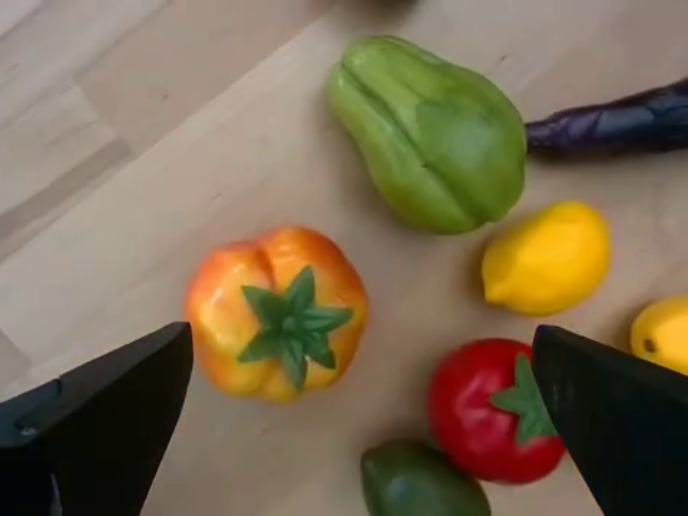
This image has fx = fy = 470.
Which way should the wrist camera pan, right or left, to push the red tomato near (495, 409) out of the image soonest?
left
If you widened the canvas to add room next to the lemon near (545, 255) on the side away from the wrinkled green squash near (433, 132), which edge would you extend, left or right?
right
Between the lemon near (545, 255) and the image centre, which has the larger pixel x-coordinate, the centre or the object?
the object
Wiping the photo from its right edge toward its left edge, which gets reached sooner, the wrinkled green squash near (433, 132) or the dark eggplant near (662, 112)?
the dark eggplant
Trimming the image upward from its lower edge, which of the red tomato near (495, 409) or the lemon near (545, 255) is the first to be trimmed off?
the red tomato
